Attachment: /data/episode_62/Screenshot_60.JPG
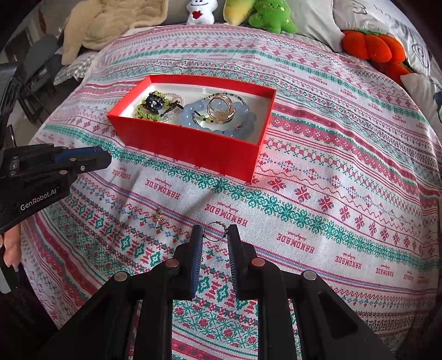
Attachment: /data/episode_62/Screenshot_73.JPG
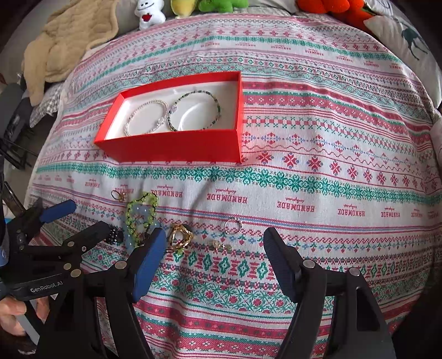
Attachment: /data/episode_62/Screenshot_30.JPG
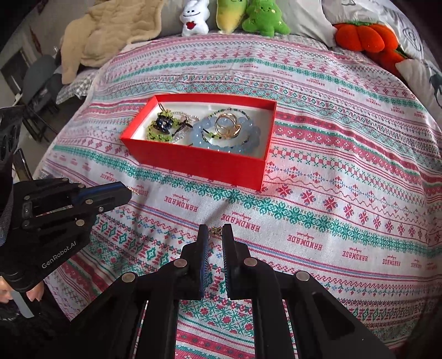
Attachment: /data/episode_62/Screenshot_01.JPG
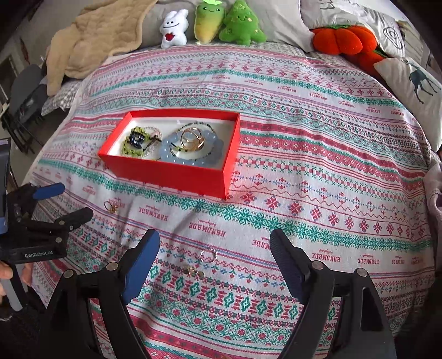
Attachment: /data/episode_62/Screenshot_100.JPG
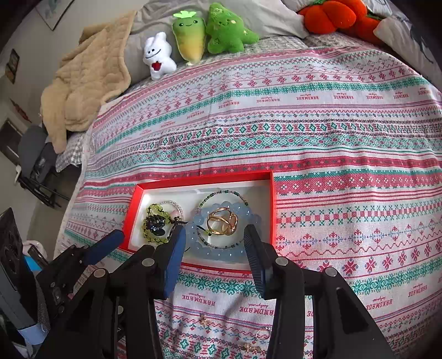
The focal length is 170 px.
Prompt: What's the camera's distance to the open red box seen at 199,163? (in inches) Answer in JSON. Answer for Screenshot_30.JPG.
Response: {"result_in": 7.2}

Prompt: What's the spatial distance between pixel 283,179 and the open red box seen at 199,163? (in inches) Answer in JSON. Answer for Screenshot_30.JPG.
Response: {"result_in": 3.9}

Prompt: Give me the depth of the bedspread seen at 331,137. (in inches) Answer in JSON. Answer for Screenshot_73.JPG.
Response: {"result_in": 6.7}

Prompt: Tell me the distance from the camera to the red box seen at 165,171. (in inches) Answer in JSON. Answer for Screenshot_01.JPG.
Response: {"result_in": 7.2}

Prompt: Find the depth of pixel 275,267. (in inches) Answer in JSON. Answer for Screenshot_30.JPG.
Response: {"result_in": 5.9}

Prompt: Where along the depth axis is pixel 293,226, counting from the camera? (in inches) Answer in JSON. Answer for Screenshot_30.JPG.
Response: {"result_in": 6.3}

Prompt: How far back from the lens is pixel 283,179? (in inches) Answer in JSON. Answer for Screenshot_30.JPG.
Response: {"result_in": 7.5}

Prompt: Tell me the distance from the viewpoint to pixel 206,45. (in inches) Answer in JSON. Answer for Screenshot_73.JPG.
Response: {"result_in": 10.3}

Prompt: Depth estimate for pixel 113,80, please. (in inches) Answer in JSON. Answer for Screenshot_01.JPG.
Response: {"result_in": 16.2}

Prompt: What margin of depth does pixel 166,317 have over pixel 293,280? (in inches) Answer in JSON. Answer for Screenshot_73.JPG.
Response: {"result_in": 2.8}

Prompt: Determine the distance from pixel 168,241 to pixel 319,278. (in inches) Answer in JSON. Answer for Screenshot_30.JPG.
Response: {"result_in": 6.7}

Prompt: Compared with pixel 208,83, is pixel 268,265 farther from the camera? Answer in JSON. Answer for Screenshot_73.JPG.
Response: {"result": false}

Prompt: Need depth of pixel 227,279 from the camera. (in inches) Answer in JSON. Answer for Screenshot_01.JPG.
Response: {"result_in": 6.2}

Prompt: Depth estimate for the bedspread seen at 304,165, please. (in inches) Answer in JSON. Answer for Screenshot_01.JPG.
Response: {"result_in": 8.1}

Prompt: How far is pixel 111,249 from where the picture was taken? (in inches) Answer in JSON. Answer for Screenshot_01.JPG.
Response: {"result_in": 7.2}

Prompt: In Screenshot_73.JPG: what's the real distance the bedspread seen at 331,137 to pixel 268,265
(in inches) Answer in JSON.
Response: {"result_in": 6.6}

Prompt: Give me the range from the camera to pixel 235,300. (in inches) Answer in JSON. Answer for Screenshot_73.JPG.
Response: {"result_in": 5.1}

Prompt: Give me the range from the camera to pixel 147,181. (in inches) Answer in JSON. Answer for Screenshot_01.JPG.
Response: {"result_in": 8.7}

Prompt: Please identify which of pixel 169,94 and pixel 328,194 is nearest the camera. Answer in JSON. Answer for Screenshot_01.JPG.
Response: {"result": "pixel 328,194"}

